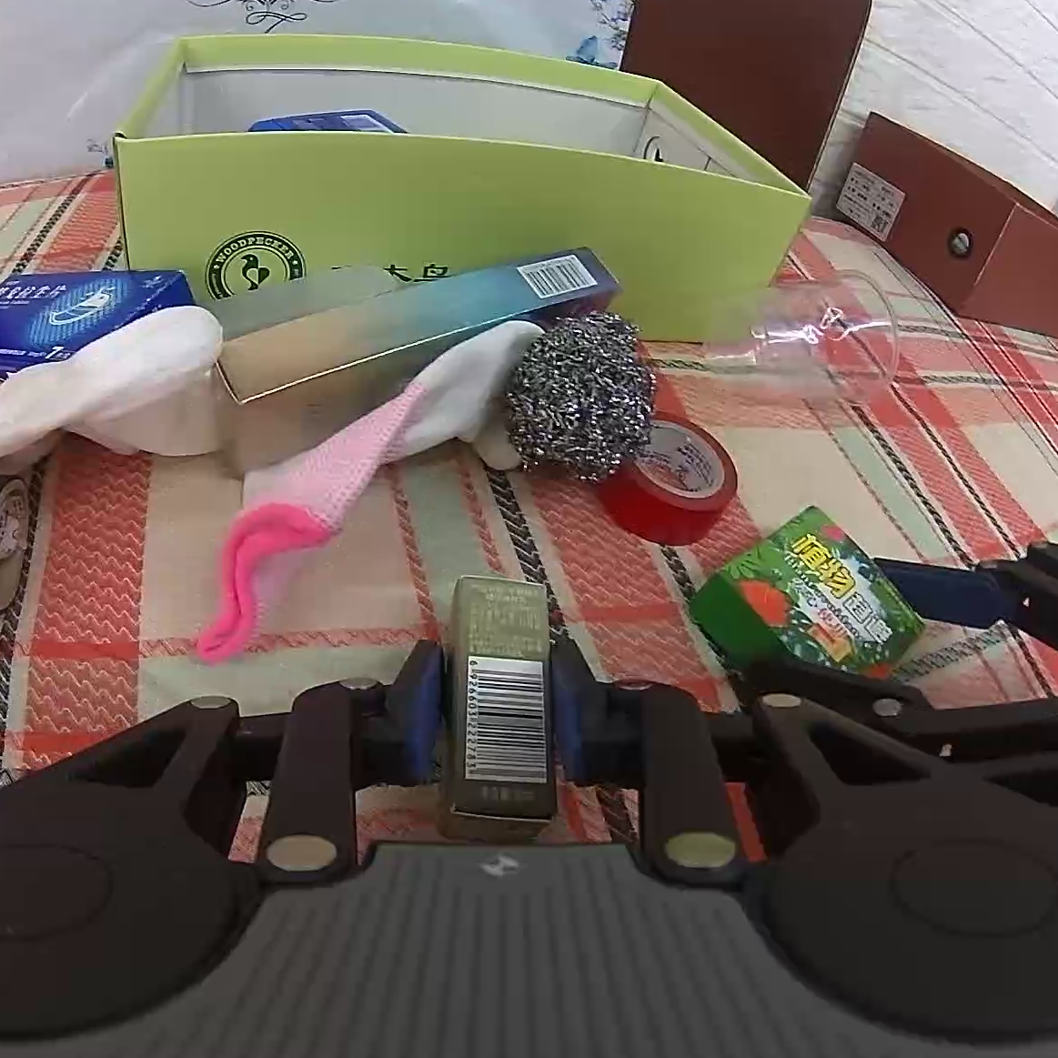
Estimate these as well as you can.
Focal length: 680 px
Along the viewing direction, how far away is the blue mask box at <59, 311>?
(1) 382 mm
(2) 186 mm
(2) 186 mm
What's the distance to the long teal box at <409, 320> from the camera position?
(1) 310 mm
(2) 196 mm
(2) 196 mm
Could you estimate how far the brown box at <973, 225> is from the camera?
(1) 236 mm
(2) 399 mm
(2) 399 mm
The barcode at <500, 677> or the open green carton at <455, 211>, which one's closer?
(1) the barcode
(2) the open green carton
(1) the barcode
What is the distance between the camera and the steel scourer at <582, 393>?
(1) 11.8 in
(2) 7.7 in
(2) 7.7 in
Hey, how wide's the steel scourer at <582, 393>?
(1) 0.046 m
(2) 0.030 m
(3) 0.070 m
(1) 0.046 m
